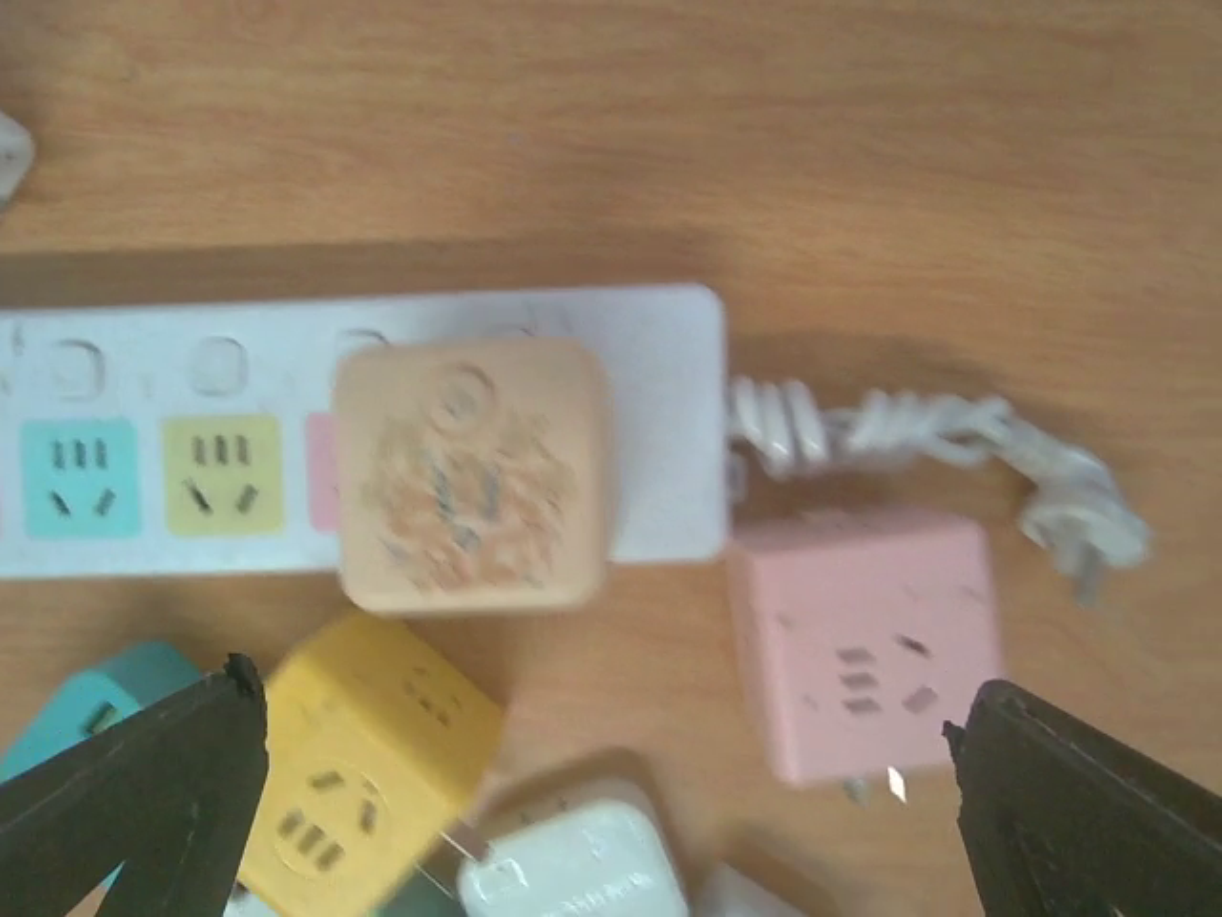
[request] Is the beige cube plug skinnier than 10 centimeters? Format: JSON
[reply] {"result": true}
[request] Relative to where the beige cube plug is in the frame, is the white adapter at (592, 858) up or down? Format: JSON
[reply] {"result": "down"}
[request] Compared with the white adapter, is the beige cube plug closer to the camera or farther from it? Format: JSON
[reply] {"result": "closer"}
